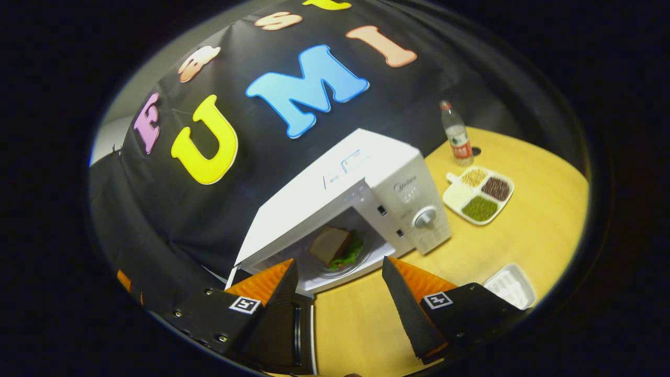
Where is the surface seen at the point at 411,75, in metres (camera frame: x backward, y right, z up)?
(-0.420, 0.274, 0.483)

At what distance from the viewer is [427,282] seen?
0.288ft

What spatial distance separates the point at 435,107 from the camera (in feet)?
1.535

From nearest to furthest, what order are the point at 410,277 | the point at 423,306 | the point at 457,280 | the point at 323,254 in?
the point at 423,306, the point at 410,277, the point at 457,280, the point at 323,254

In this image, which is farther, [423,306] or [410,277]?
[410,277]

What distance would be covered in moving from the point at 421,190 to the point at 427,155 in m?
0.433

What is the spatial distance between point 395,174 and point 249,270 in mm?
343

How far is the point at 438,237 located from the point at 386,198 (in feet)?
0.569

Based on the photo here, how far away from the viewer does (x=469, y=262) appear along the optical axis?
21.6cm

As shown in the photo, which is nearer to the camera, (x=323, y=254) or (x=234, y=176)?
(x=323, y=254)

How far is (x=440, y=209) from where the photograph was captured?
0.231m

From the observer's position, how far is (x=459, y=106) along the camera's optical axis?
44.6 centimetres

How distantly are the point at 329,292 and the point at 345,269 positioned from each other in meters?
0.108

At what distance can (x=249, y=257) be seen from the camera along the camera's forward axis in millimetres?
272

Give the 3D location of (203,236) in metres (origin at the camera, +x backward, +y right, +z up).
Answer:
(-0.530, -0.582, -0.224)

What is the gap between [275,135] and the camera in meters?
0.487

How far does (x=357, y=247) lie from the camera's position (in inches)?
14.48
